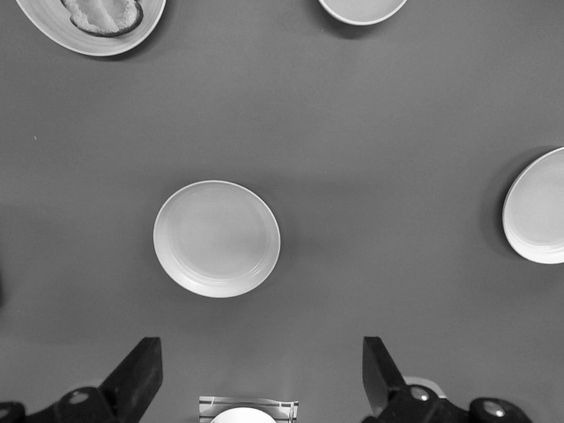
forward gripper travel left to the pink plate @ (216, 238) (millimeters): 396
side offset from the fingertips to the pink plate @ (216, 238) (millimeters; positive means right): -102
